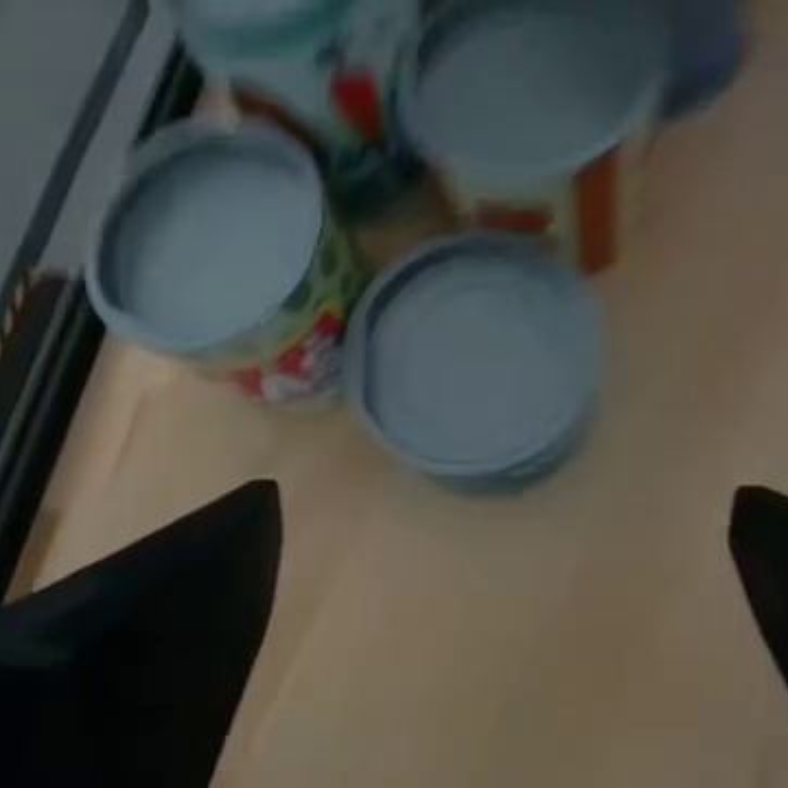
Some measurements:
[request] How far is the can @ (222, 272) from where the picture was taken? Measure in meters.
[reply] ~0.169 meters
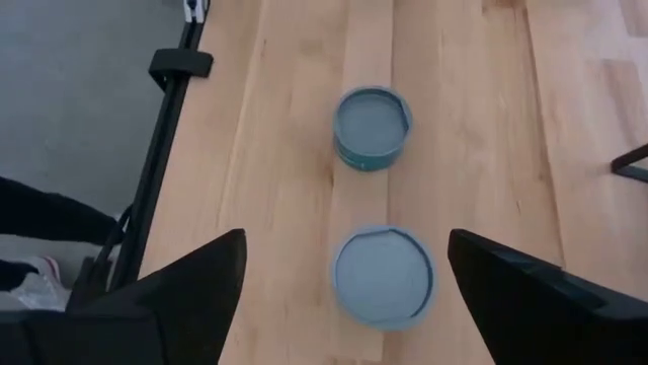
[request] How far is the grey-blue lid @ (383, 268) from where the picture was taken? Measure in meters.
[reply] ~0.209 meters
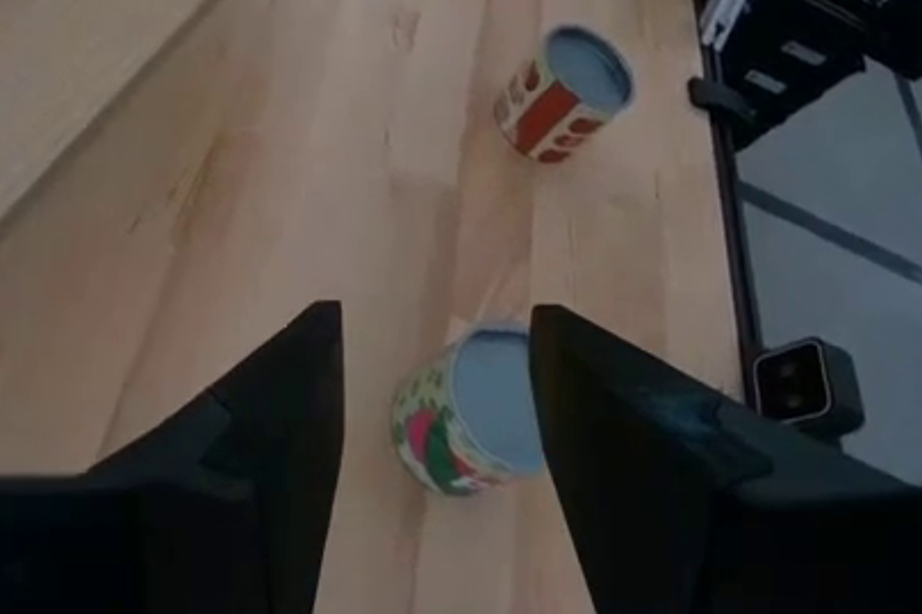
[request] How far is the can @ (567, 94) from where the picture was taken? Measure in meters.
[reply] ~0.415 meters
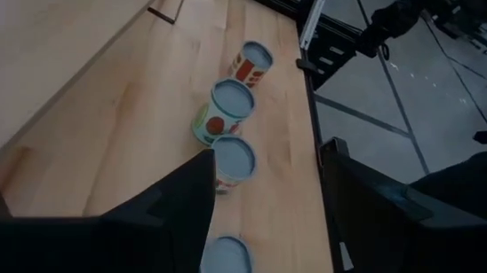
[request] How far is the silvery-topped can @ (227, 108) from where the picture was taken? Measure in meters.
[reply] ~0.372 meters
